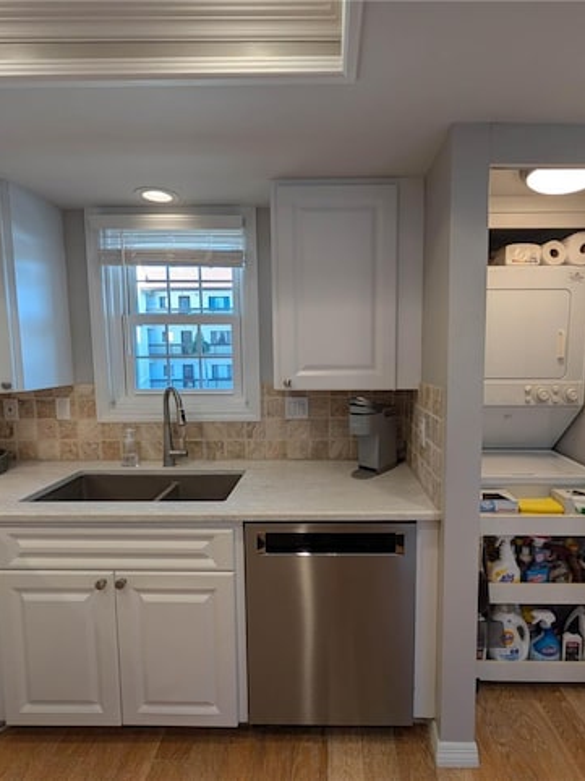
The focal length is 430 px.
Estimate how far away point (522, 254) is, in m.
2.010
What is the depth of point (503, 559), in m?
1.845
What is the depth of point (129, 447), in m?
2.154
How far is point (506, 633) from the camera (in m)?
1.874
